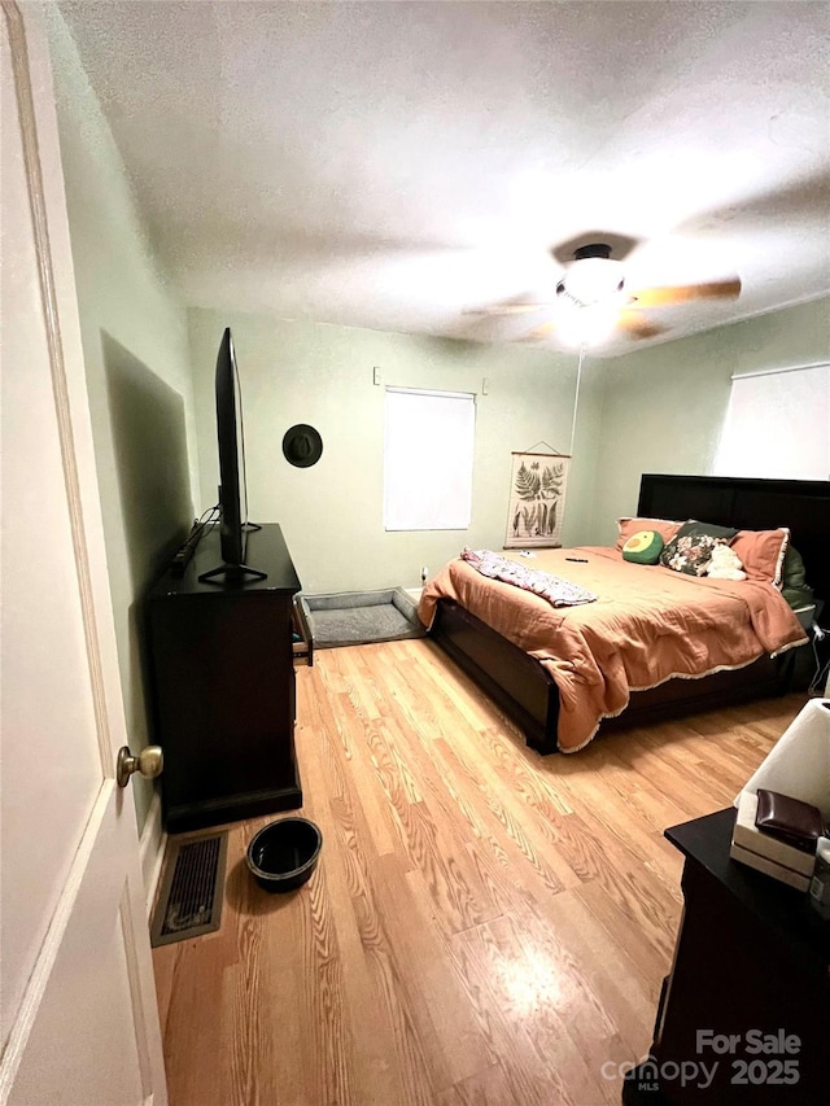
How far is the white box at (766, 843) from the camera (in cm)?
78.5
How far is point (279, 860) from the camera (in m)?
1.595
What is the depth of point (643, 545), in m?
3.482
